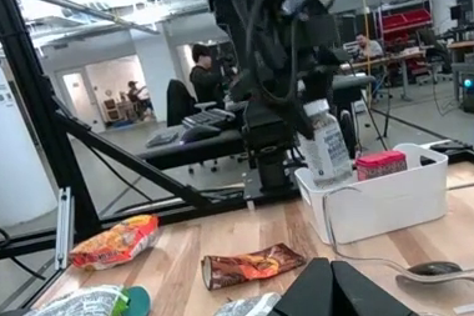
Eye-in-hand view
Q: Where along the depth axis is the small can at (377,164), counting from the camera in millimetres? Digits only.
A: 584
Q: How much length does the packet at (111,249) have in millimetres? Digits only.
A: 135
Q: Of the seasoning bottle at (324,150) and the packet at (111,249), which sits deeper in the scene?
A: packet
